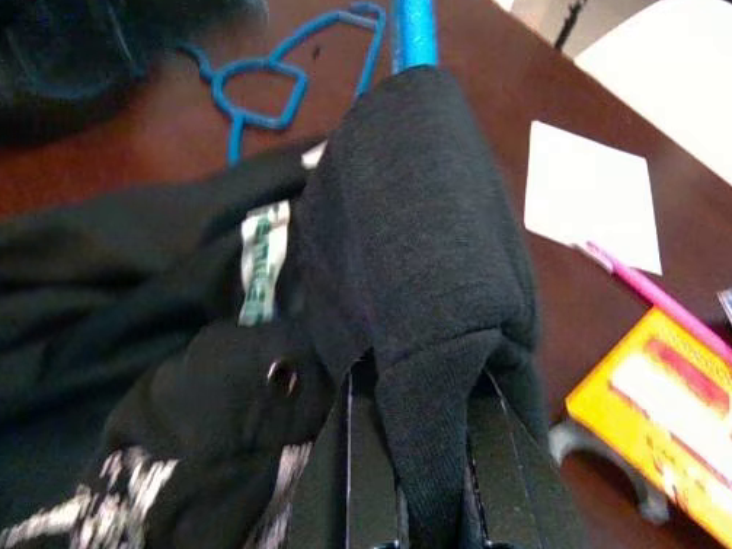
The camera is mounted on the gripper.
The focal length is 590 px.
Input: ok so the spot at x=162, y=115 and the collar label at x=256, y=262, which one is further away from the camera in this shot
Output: The spot at x=162, y=115.
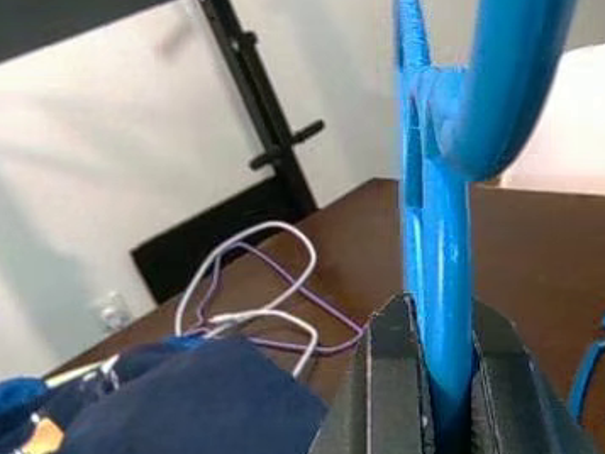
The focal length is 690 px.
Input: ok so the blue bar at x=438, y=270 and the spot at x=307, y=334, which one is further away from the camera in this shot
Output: The spot at x=307, y=334.
